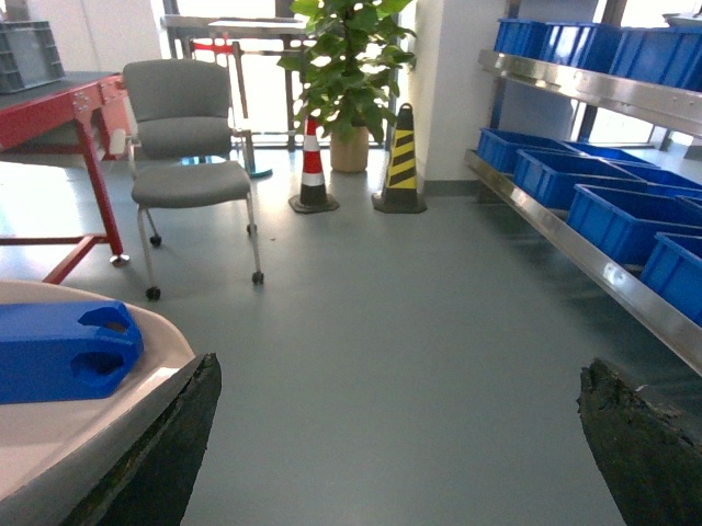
the surface at (x=664, y=301) vs the surface at (x=124, y=398) depth delta (metres): 1.07
measured distance the surface at (x=664, y=301) to the surface at (x=672, y=491) (metres): 1.54
the surface at (x=682, y=44) camera distance (metres): 1.27
camera range to the surface at (x=539, y=195) (metres): 2.02
the surface at (x=652, y=287) distance from lens (metres): 1.42
